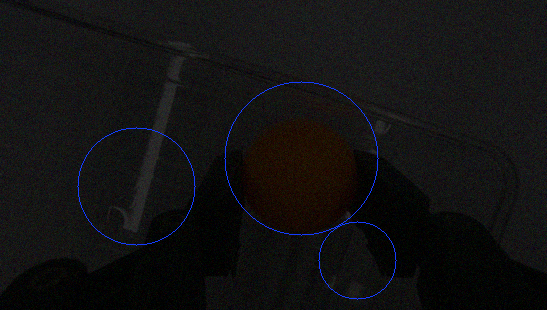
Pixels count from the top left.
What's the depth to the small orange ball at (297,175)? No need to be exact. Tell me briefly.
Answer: Depth: 77 millimetres.
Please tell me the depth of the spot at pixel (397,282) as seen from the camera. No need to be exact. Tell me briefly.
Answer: It's about 158 millimetres away.
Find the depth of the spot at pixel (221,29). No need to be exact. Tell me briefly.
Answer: Its depth is about 141 millimetres.
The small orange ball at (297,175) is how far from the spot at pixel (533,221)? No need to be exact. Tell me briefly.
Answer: About 160 millimetres, straight-line.
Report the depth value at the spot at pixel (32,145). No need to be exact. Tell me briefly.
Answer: It's about 145 millimetres away.
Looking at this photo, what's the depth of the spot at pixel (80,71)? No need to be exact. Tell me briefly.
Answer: Depth: 141 millimetres.
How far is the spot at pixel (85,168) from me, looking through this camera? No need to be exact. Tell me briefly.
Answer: The camera is 146 millimetres from the spot at pixel (85,168).
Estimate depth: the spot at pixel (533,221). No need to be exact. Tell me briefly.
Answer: It's about 154 millimetres away.
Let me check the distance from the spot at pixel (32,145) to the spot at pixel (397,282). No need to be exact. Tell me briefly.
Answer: Roughly 212 millimetres in a straight line.
